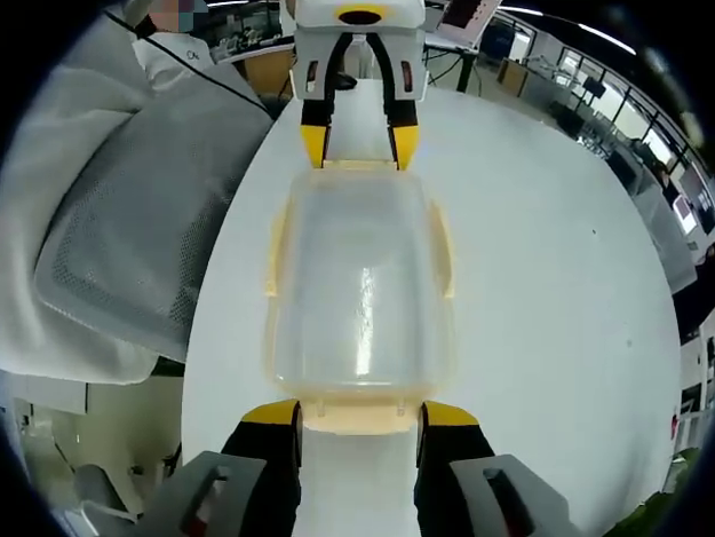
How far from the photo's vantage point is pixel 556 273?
23.1cm

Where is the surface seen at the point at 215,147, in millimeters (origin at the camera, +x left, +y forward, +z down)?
(210, 282, -185)

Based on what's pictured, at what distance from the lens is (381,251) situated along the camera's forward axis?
0.755 feet

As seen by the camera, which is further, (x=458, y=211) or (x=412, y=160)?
(x=412, y=160)

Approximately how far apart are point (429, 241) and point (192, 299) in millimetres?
266

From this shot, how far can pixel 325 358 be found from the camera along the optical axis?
7.19 inches

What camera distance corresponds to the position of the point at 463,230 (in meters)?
0.25

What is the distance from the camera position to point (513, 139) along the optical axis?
0.39m

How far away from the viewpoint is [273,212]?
0.26 metres

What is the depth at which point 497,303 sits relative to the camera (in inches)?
8.30

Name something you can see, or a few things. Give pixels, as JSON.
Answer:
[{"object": "clear plastic food container", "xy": [362, 278]}, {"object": "grey mesh chair", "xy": [126, 243]}]

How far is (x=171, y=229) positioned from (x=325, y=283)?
196mm

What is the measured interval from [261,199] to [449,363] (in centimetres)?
26.9

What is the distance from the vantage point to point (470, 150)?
0.34 m

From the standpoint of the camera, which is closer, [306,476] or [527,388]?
[306,476]

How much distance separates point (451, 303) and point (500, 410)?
0.373 feet

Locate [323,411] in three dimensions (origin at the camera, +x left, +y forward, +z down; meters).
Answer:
(0.017, 0.106, 0.072)
